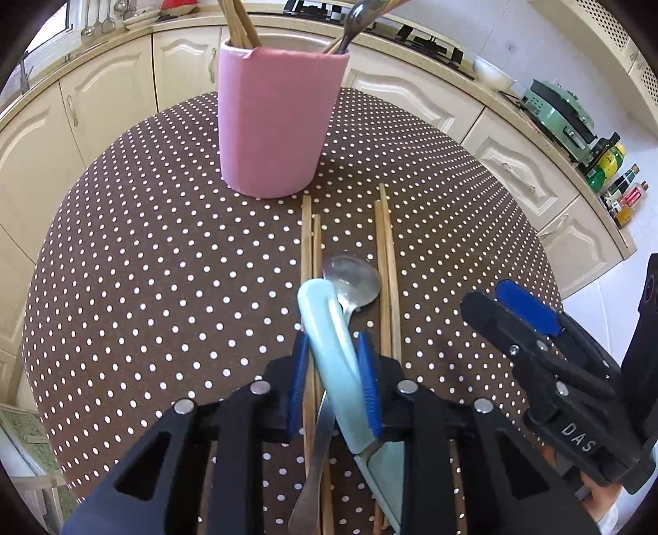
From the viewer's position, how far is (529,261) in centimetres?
23.1

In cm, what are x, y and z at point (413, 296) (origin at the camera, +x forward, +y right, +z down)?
(16.6, 5.6, 1.4)

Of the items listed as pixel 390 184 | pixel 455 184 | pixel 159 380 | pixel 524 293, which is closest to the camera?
pixel 159 380

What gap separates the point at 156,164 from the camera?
0.555 ft

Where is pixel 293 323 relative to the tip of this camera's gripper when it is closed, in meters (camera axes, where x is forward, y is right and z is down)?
(0.008, -0.021, -0.008)

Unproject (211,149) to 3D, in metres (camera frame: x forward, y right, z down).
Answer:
(0.190, -0.108, -0.114)

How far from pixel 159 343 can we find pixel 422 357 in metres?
0.156

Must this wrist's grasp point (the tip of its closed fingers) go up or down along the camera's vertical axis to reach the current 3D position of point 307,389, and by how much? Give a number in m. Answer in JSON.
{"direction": "down", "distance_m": 0.024}

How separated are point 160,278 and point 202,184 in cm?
8.2

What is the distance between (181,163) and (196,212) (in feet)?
0.215

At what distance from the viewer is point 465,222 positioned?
0.740 feet

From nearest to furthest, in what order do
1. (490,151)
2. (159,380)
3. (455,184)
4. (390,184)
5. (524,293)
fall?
(159,380)
(524,293)
(390,184)
(455,184)
(490,151)

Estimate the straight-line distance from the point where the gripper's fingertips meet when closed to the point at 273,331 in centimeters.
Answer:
3.2

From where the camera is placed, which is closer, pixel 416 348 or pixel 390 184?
pixel 416 348

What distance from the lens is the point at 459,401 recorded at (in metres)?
0.137

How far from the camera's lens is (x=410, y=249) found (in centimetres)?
18.7

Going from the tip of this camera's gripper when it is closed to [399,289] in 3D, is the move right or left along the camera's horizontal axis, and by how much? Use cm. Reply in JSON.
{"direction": "right", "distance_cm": 4.6}

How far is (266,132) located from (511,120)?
649mm

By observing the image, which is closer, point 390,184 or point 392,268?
point 392,268

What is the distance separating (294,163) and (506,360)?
0.722ft

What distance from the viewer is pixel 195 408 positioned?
64mm

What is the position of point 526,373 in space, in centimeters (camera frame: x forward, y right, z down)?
(8.0, 8.6, 4.3)

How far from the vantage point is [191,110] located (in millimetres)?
217

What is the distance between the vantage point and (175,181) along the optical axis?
0.542 feet

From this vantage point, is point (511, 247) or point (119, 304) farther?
point (511, 247)

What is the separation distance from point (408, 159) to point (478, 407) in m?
0.255

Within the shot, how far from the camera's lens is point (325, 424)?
0.106m
